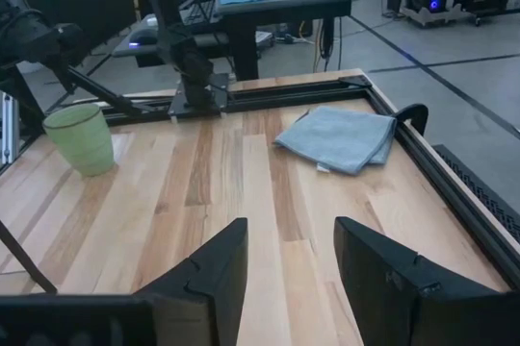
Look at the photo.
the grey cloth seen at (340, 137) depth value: 21.2 inches
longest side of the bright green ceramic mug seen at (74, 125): 4.7 inches
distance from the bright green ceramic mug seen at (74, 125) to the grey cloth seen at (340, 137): 16.8 inches
